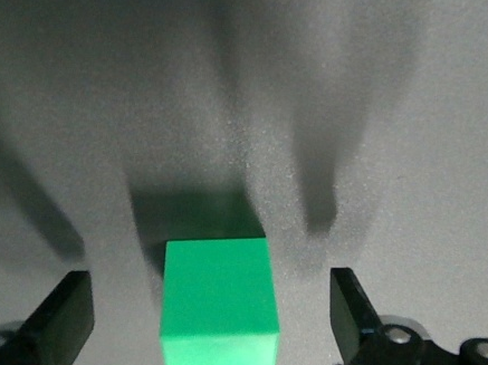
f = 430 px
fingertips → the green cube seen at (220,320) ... 3.9 centimeters
